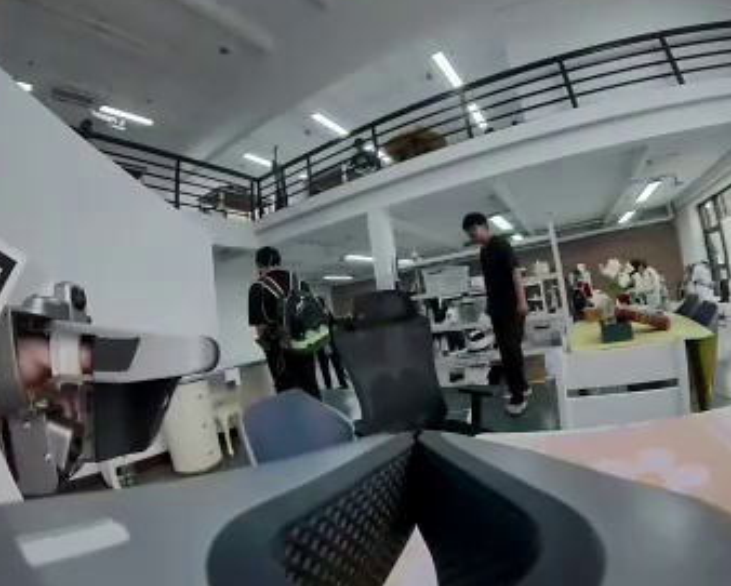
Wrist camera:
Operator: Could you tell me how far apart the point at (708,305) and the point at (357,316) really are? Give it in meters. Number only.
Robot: 1.732
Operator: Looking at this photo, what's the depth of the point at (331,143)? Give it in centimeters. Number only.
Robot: 462.3
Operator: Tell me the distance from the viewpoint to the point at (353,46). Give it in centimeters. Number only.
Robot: 438.9
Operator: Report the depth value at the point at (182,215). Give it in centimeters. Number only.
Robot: 292.6
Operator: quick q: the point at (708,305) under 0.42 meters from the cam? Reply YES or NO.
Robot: NO
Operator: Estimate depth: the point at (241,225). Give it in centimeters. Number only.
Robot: 521.6
